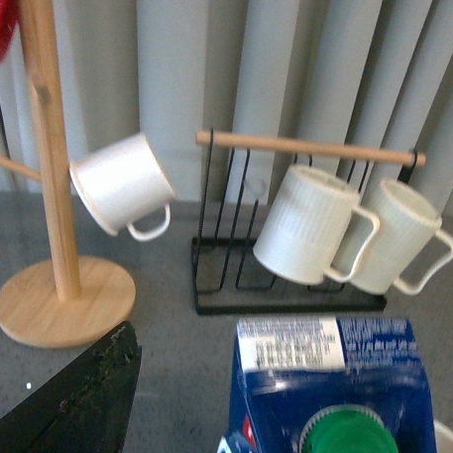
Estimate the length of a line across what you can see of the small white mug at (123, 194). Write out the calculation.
Real span ≈ 6.9 cm
Edge pixels: (88, 212), (164, 174)
Span in pixels = √((164 - 88)² + (212 - 174)²) = 85 px
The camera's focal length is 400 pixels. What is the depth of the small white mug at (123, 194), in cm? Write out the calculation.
Distance = focal length × real span / span in pixels = 400 × 6.9 / 85 = 32.5 cm
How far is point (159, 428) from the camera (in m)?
0.31
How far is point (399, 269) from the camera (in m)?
0.41
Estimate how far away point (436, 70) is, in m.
0.56
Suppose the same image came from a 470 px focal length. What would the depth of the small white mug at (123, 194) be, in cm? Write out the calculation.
Distance = focal length × real span / span in pixels = 470 × 6.9 / 85 = 38.2 cm
